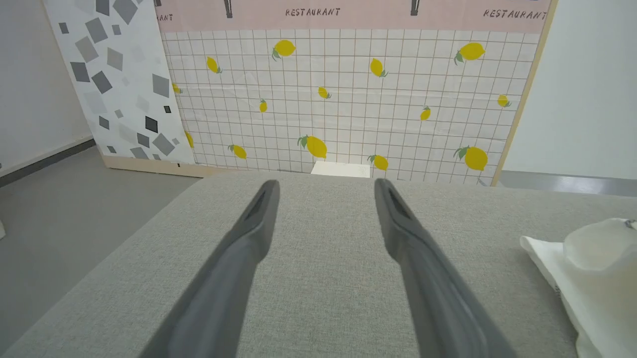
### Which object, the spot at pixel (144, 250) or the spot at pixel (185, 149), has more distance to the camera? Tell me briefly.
The spot at pixel (185, 149) is the more distant one.

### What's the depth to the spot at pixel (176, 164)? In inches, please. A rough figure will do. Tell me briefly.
Roughly 47 inches.

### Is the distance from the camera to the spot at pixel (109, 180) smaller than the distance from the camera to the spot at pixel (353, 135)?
No.

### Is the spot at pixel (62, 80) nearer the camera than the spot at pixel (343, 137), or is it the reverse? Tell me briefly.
The spot at pixel (343, 137), it seems.

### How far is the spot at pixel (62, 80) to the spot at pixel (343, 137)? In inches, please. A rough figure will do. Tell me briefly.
That's roughly 64 inches.

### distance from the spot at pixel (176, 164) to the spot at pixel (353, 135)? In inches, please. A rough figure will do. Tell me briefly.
Close to 34 inches.

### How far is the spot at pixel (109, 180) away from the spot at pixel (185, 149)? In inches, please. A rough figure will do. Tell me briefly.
Around 18 inches, point to point.

